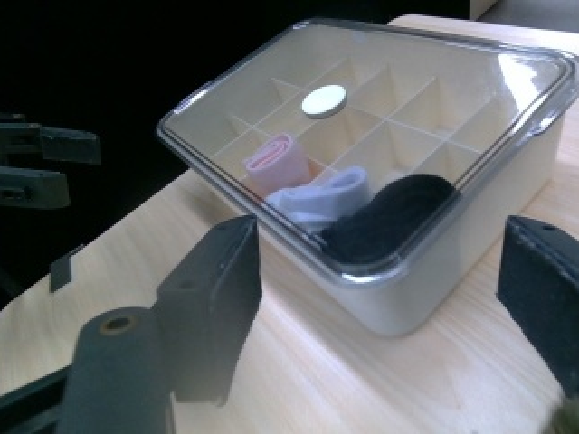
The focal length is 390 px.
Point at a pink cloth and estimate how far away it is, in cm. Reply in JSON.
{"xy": [277, 163], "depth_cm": 26.5}
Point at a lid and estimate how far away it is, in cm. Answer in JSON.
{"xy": [350, 132], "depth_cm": 36.1}
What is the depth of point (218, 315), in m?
0.072
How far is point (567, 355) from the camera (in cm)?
7.4
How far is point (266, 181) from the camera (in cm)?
26.6
